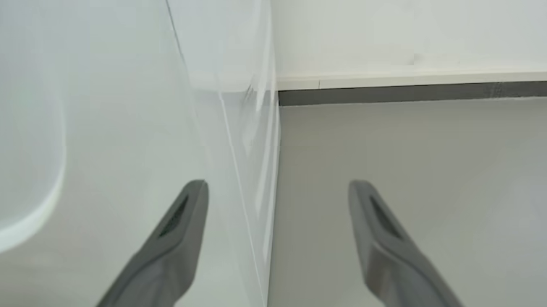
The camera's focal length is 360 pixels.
Query: Depth of the surface at (337, 0) from the viewer?
Result: 29.1 inches
Query: Checking: how far is the surface at (430, 196) from the surface at (337, 0)?
Result: 17.1 inches
Query: What's the depth of the surface at (174, 82) in this frame?
Result: 7.4 inches
Query: Given the surface at (230, 152) and the surface at (303, 209), return the one farther from the camera.
Result: the surface at (303, 209)
Query: what's the real distance the surface at (303, 209) to the surface at (174, 82)
Result: 19.4 inches
Query: I'd like the distance from the camera to the surface at (430, 196).
Result: 25.3 inches
Query: In three-dimensional space, how far apart are the surface at (186, 29) and the surface at (230, 152)?
Result: 4.6 inches
